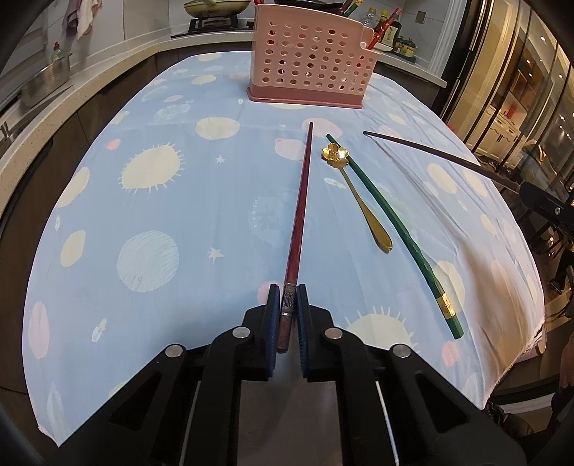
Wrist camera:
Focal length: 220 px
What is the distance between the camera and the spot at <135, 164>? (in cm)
I'd say 17.1 centimetres.

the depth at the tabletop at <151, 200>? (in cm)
Approximately 15.1 centimetres.

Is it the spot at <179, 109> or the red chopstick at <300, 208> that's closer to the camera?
The red chopstick at <300, 208> is nearer the lens.

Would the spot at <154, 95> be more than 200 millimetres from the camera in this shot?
Yes.

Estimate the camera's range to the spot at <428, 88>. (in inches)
The depth is 29.8 inches.

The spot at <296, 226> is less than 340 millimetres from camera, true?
Yes.

